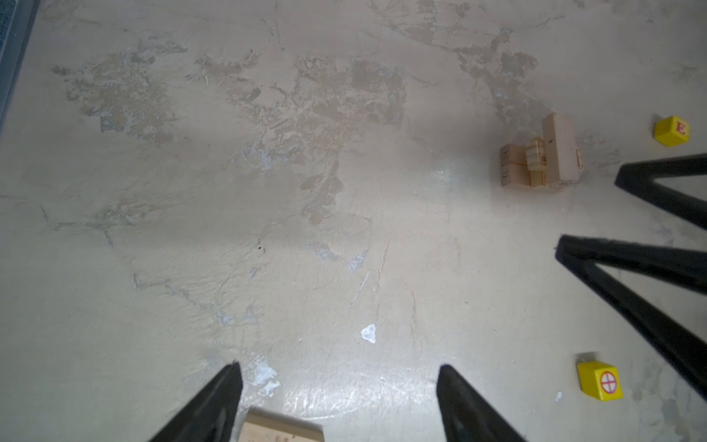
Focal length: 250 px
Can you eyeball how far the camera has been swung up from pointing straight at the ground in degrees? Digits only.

15

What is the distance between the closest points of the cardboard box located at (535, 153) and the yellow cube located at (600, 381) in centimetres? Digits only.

20.6

